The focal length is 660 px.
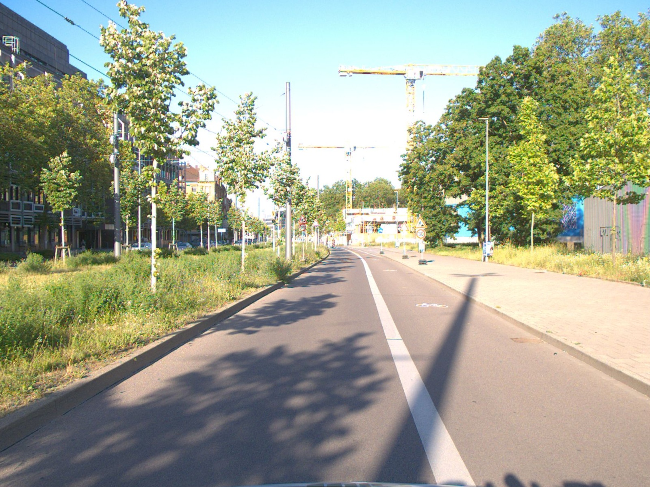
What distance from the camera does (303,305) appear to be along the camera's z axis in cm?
1532

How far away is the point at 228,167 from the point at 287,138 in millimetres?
14531

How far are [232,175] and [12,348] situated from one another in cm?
1584

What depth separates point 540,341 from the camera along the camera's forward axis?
10.5m

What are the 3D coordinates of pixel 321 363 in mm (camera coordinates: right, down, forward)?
(-50, 1444, 8296)

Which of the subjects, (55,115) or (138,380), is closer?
(138,380)

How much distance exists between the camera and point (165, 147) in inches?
516

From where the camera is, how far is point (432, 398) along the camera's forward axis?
6638 mm

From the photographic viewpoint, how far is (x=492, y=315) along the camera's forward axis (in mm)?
14113

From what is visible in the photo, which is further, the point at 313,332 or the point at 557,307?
the point at 557,307

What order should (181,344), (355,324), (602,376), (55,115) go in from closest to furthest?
(602,376) < (181,344) < (355,324) < (55,115)

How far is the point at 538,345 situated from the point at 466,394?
3.64m

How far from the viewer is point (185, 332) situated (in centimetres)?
979

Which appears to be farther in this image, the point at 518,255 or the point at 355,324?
the point at 518,255

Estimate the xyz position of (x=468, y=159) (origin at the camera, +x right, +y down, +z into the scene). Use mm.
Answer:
(12287, -6854, 56082)

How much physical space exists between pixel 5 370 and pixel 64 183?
2855cm

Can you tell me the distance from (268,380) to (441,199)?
62488 millimetres

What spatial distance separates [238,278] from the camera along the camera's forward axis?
57.4 feet

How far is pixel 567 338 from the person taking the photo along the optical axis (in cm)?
1004

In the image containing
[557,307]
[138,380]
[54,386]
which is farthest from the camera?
[557,307]

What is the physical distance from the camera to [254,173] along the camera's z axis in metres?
22.5

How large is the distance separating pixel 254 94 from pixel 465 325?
13.5 meters

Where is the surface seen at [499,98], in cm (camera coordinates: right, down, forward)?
(1445, -1144, 5428)
